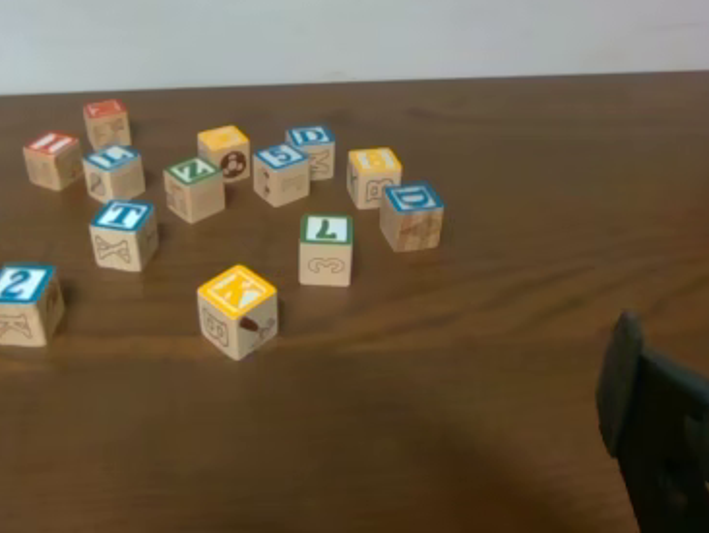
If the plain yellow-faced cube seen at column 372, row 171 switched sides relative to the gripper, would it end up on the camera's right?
No

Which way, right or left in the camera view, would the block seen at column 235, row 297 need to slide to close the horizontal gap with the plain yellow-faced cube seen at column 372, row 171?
Right

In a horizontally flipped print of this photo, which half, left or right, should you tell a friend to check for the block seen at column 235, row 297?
Right

